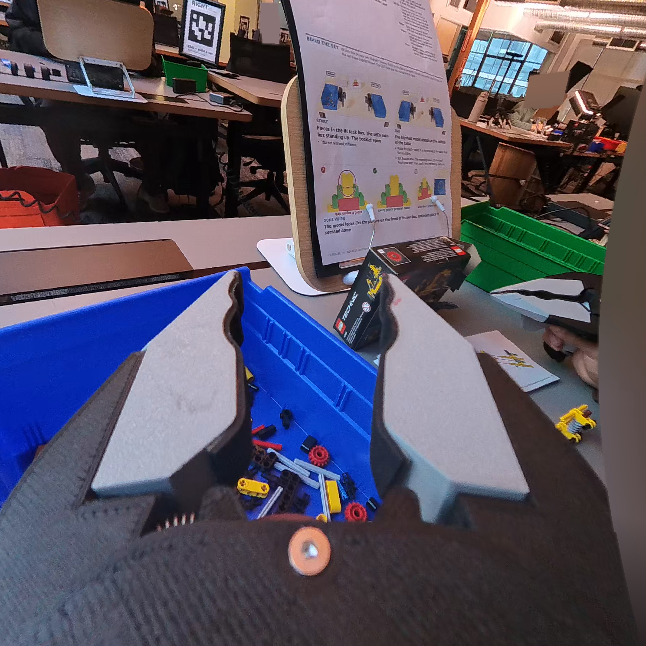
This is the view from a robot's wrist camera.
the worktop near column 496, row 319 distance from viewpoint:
56.5 cm
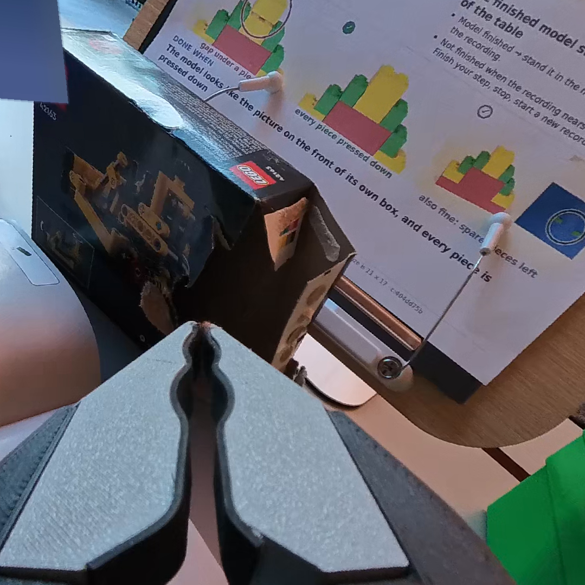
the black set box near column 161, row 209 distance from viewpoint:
20.0 cm
